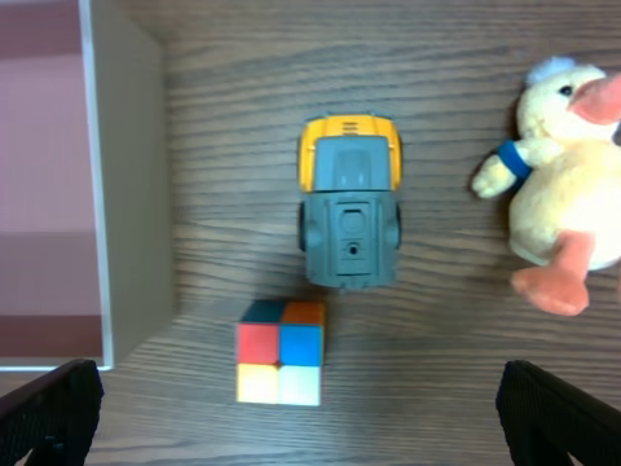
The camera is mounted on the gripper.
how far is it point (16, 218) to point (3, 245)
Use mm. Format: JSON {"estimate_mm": 23}
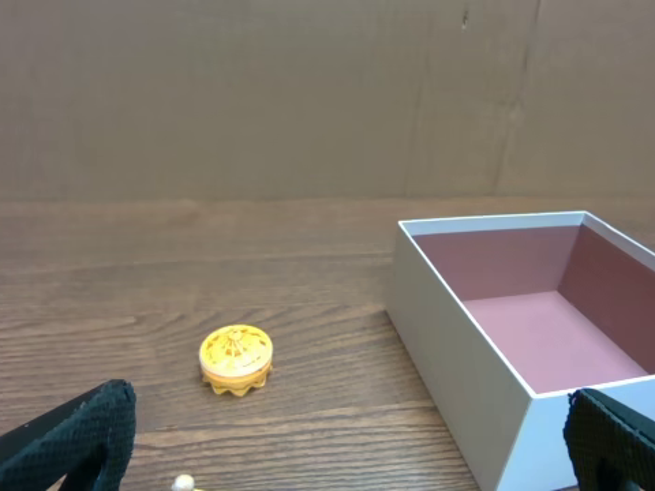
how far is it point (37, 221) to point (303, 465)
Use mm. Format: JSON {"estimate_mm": 442}
